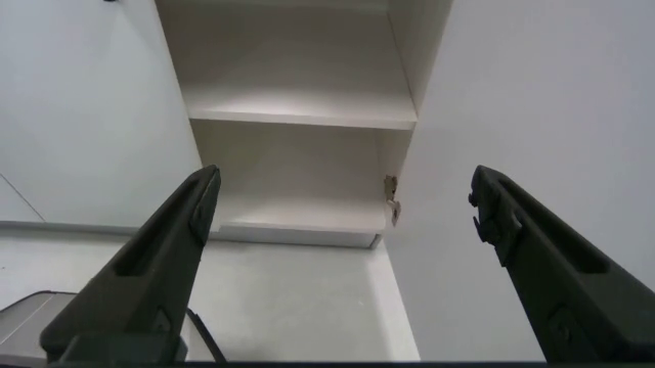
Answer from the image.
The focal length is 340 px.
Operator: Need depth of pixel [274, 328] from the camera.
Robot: Pixel [274, 328] is at a depth of 69.3 cm.
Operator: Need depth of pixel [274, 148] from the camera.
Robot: Pixel [274, 148] is at a depth of 85.4 cm.
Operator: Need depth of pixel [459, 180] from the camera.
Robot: Pixel [459, 180] is at a depth of 41.2 cm.
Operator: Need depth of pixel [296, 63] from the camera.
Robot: Pixel [296, 63] is at a depth of 64.6 cm.
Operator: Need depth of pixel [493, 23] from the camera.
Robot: Pixel [493, 23] is at a depth of 33.0 cm.
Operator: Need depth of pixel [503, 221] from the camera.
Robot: Pixel [503, 221] is at a depth of 10.2 cm.
